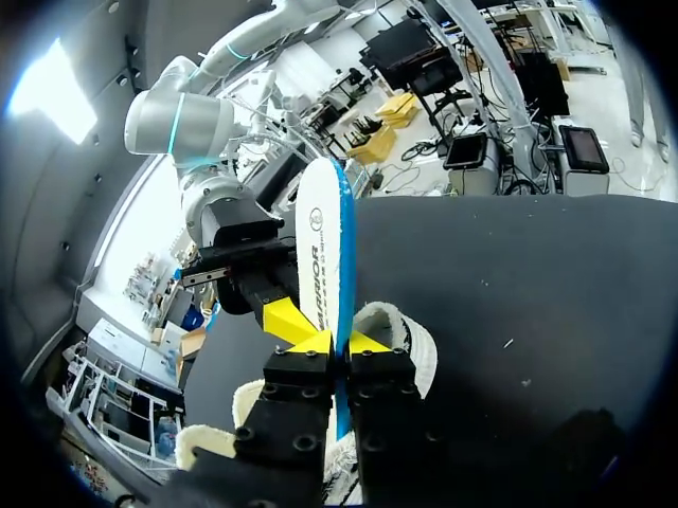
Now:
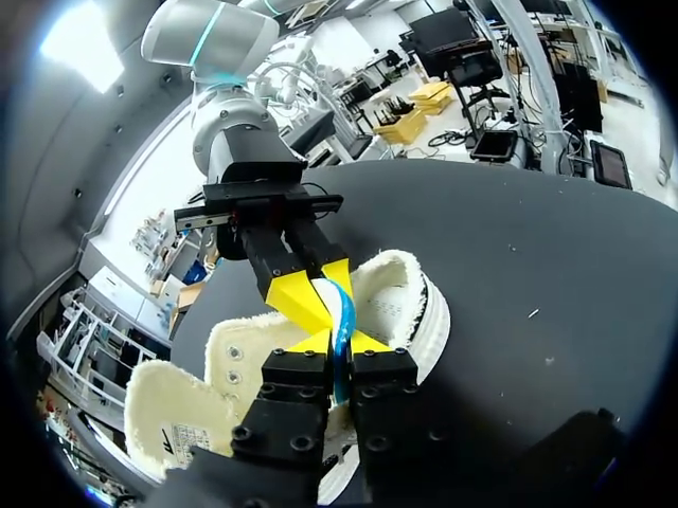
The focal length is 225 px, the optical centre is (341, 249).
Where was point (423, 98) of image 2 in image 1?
[390, 113]
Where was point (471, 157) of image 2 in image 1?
[445, 167]
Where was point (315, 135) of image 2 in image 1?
[289, 170]
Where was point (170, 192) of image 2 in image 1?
[156, 236]
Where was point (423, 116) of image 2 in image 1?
[392, 131]
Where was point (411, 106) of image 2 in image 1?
[379, 123]
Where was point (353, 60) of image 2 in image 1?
[317, 84]
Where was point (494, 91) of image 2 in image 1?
[457, 94]
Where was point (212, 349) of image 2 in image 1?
[238, 407]
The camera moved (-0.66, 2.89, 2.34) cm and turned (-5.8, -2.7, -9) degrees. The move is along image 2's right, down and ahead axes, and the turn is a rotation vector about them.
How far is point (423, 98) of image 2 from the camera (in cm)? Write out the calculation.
Match in image 1: (390, 113)
Lens distortion: too large to triangulate
Estimated depth ≈ 198.2 cm
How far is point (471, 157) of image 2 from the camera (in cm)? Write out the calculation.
Match in image 1: (445, 167)
Lens distortion: too large to triangulate
Estimated depth ≈ 80.3 cm
